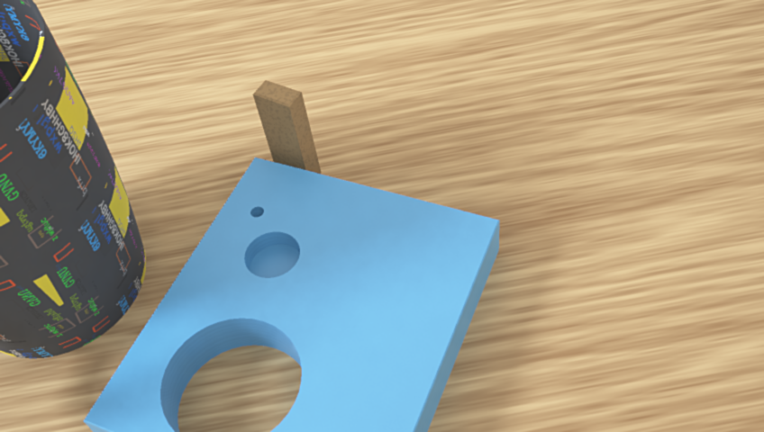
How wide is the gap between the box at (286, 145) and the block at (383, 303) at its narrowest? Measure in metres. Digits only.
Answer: 0.006
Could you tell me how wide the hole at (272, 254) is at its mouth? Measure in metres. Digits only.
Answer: 0.023
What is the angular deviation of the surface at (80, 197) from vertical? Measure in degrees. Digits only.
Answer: 2
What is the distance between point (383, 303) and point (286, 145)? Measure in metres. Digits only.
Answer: 0.093
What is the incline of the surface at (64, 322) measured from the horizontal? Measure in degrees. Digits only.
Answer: 83
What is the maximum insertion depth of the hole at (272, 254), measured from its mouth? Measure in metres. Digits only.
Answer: 0.009
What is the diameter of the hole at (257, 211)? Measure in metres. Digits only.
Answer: 0.006
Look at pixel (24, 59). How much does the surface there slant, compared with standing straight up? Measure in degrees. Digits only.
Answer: 1
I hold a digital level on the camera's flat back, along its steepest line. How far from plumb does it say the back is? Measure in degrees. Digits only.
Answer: 52
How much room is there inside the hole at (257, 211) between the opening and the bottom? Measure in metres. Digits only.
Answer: 0.006
